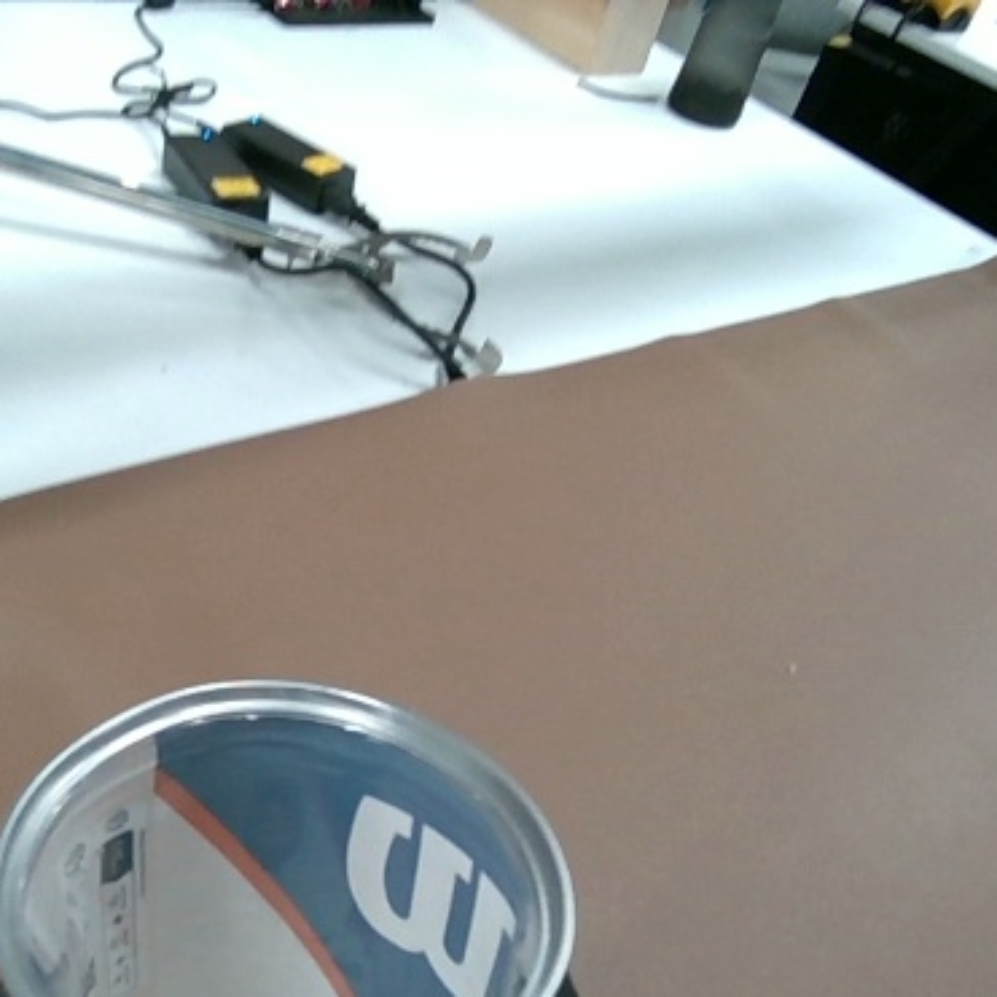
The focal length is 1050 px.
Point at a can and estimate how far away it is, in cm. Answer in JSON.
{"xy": [283, 912], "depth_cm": 17.8}
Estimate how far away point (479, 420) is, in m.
0.624
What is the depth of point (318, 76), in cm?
96.2
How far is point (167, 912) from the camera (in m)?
0.175
